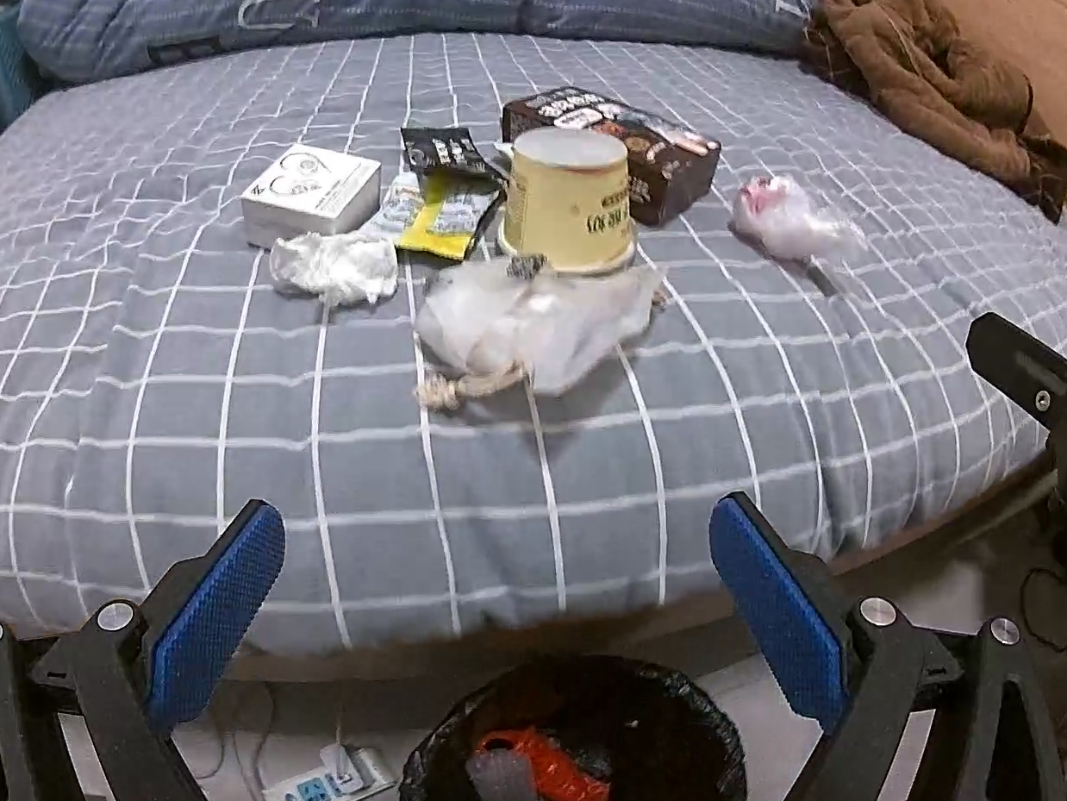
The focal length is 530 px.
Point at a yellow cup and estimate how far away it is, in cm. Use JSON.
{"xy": [566, 202], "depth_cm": 27.5}
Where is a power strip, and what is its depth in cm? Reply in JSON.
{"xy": [327, 786], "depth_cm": 46.2}
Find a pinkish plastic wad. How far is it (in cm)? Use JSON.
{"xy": [789, 217], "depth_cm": 31.3}
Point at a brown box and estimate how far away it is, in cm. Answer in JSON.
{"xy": [670, 172], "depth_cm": 32.2}
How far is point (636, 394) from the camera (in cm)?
24.0
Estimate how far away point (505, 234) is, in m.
0.32
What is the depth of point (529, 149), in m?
0.28
